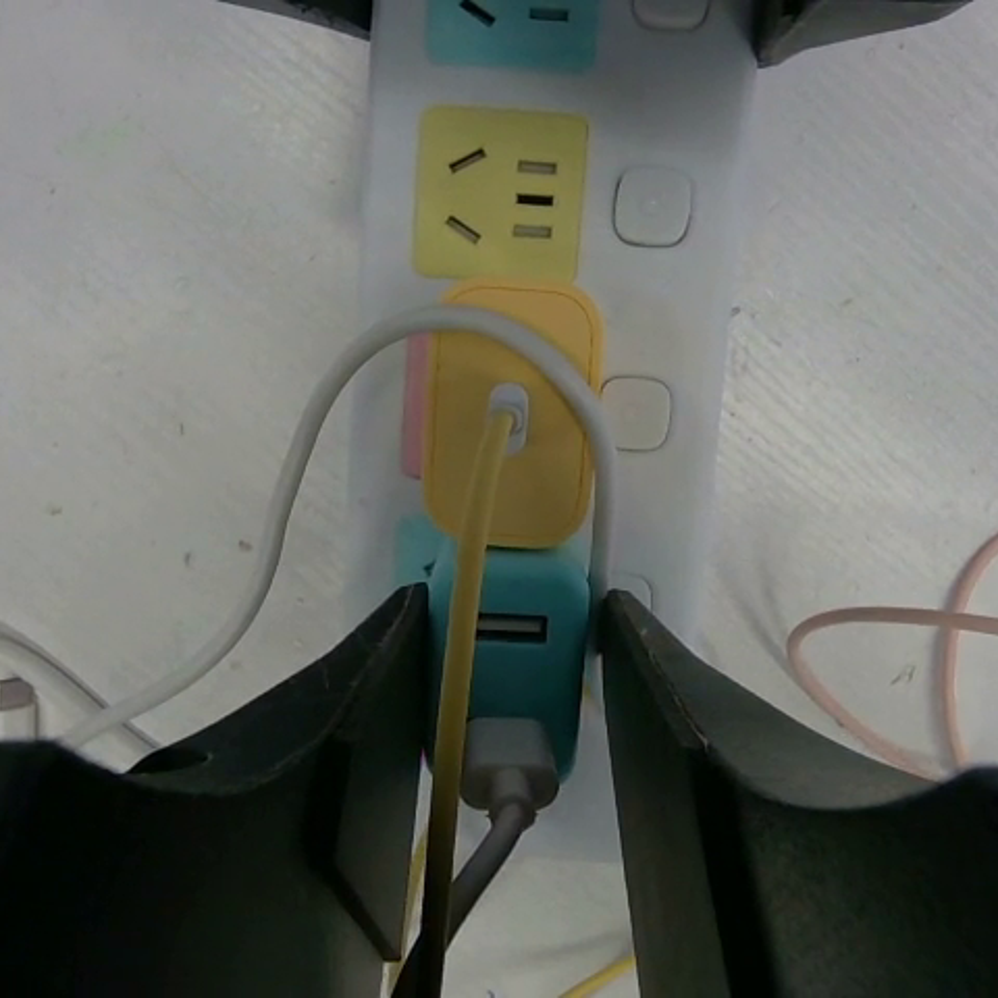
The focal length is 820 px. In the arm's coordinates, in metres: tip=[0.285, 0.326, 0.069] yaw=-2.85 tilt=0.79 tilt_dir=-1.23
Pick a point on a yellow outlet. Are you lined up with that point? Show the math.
Yellow outlet: at (500, 177)
Spot straight below the gripper: (516, 610)
Error right in the image ≈ -0.005 m
Error up in the image ≈ 0.083 m
Image right, in the arm's axes = (cos(yaw), sin(yaw)) = (cos(-2.85), sin(-2.85)) = (-0.958, -0.287)
Image up, in the arm's axes = (-sin(yaw), cos(yaw)) = (0.287, -0.958)
Move = error right × image right + error up × image up = -0.005 × (-0.958, -0.287) + 0.083 × (0.287, -0.958) = (0.029, -0.078) m
Target = tip + move = (0.285, 0.326) + (0.029, -0.078) = (0.314, 0.248) m
Distance to move = √(0.029² + (-0.078)²) = 0.083 m
Lined up (within 0.02 m)? 0.083 ≥ 0.02, so no
